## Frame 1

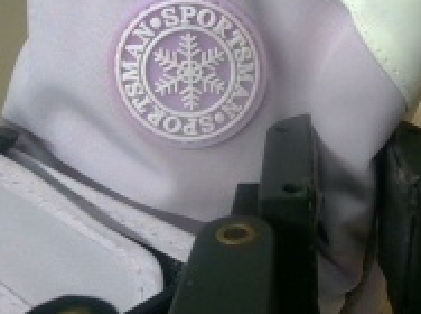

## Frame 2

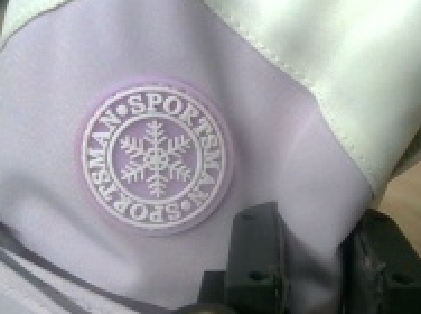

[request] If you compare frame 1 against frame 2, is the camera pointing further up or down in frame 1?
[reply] down
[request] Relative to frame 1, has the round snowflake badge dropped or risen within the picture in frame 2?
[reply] dropped
